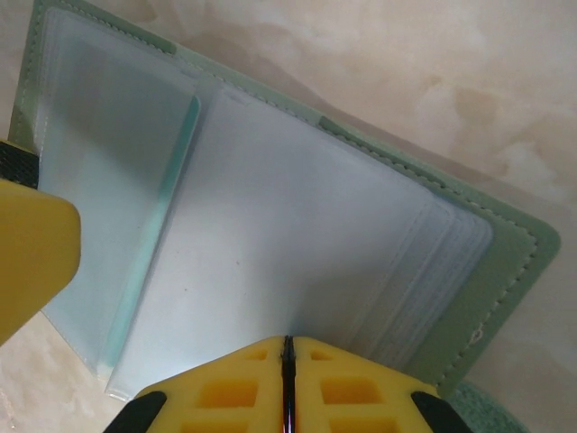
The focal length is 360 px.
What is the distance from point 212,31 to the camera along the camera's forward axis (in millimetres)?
97

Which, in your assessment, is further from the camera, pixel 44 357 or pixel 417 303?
pixel 44 357

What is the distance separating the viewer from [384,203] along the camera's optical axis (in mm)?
82

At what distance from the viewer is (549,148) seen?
75 mm

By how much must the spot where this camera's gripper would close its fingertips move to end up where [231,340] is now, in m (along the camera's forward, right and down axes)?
(0.006, -0.017, -0.002)

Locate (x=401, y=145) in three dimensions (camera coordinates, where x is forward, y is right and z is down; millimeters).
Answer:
(85, 27, -18)

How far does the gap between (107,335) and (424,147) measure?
112mm

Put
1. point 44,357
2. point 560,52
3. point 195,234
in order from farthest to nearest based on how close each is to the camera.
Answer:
point 44,357 → point 195,234 → point 560,52

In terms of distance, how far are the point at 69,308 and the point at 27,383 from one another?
4.9 cm

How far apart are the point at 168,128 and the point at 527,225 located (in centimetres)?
9.2

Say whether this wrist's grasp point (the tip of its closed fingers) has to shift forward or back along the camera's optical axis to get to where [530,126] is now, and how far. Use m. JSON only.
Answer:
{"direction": "back", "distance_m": 0.018}

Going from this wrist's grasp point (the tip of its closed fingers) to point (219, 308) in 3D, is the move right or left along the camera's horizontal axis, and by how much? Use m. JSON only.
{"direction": "left", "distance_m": 0.020}

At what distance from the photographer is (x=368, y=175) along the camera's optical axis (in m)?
0.08

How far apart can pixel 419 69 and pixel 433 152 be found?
0.02 meters

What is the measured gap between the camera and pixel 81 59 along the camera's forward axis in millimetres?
106

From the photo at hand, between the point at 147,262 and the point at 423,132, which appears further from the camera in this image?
the point at 147,262

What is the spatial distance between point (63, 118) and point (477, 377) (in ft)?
0.45

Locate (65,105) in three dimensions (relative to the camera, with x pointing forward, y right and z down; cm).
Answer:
(11.0, -7.0, -3.6)

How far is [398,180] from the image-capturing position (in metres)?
0.08

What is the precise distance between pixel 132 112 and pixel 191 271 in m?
0.05

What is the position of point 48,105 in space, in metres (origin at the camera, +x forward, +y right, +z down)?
(0.113, -0.078, -0.037)

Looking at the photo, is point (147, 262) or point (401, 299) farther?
point (147, 262)

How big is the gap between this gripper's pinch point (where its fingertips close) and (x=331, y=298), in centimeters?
2.0

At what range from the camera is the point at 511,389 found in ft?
0.27

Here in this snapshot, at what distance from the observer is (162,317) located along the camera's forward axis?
10.6 centimetres

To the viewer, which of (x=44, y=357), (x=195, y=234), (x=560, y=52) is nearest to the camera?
(x=560, y=52)

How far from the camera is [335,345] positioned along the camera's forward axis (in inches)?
3.55
